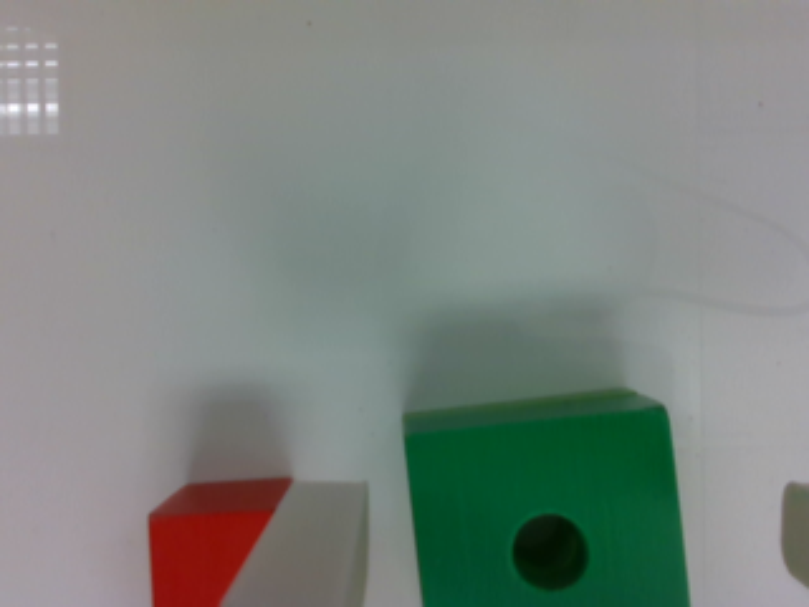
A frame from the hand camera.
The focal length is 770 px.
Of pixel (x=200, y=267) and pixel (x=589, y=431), pixel (x=200, y=267) is lower.
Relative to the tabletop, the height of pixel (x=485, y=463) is 2.8 cm.
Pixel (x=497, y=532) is 2.8 cm above the tabletop.
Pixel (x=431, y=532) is 2.7 cm above the tabletop.
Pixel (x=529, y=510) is 2.8 cm above the tabletop.
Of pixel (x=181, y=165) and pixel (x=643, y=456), pixel (x=181, y=165) is lower.
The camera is 20.1 cm above the tabletop.
